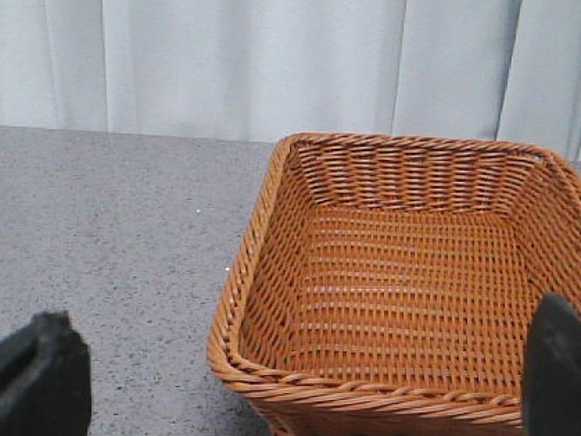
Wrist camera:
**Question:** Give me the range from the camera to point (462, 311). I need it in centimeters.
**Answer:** 45.7 cm.

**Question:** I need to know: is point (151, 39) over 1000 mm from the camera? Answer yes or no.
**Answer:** No.

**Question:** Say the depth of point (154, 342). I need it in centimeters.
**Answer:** 43.8 cm.

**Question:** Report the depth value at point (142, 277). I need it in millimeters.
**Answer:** 507 mm.

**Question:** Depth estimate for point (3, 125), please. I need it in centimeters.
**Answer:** 78.2 cm.

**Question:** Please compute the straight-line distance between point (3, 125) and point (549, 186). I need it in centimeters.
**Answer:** 58.7 cm.

